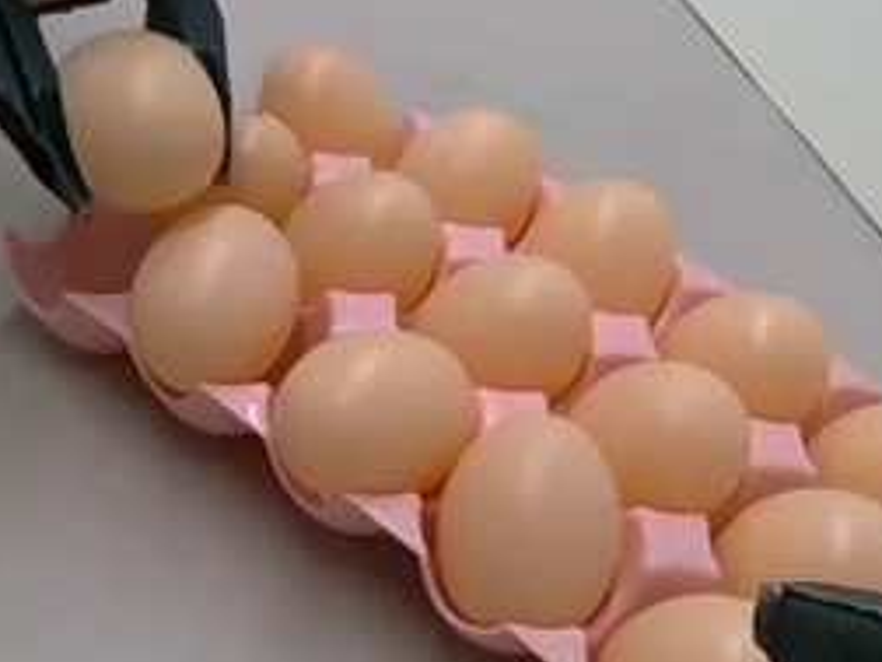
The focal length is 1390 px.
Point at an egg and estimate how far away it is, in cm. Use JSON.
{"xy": [530, 502], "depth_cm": 28.3}
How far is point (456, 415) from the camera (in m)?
0.303
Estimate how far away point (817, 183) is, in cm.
46.2
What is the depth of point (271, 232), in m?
0.329
